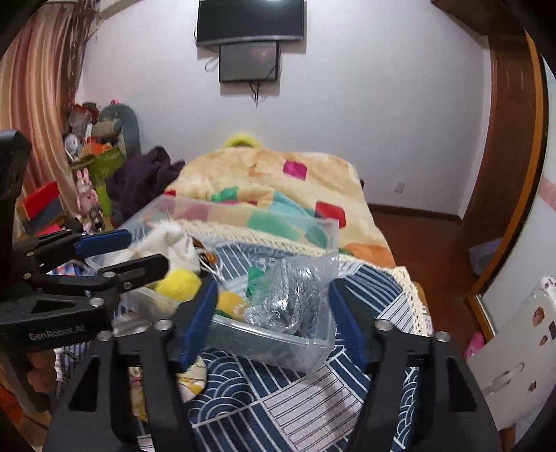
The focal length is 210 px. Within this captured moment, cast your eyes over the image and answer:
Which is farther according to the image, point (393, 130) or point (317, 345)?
point (393, 130)

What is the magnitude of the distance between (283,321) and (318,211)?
0.43 metres

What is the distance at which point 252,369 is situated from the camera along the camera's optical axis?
167 mm

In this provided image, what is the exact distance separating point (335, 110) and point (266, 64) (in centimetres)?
56.0

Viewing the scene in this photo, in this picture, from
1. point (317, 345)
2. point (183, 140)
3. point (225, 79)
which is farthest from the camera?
point (183, 140)

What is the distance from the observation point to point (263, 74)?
109.7cm

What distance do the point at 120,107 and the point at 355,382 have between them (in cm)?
199.2

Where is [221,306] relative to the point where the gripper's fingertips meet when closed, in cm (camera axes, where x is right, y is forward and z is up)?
(-4.3, 3.9, -2.7)

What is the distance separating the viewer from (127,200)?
0.66 meters

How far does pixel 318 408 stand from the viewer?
13.4cm

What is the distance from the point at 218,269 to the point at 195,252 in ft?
0.17

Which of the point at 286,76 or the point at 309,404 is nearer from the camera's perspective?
the point at 309,404

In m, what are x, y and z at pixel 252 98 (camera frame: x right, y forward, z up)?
(-0.131, 1.253, 0.899)

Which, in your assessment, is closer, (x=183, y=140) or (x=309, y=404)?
(x=309, y=404)

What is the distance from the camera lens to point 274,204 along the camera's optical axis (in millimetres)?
492

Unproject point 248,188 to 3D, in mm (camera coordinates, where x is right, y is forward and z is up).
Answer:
(-62, 579, 115)

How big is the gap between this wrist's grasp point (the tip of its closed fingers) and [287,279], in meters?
0.04

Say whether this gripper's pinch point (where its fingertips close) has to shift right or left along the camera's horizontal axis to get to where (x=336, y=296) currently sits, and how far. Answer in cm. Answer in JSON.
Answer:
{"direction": "right", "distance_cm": 3.1}

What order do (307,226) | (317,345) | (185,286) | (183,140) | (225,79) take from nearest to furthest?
(317,345) < (185,286) < (307,226) < (225,79) < (183,140)

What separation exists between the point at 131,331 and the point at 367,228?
0.52 metres

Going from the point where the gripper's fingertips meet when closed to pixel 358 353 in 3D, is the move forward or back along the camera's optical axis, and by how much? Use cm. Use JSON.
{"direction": "back", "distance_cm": 6.3}

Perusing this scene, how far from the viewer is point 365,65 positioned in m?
1.03

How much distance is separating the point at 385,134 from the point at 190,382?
168.3 centimetres

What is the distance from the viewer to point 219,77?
1119 millimetres

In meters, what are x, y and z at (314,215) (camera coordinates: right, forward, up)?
(0.107, 0.535, 0.039)

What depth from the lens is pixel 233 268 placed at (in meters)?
0.28

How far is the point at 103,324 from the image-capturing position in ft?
0.23
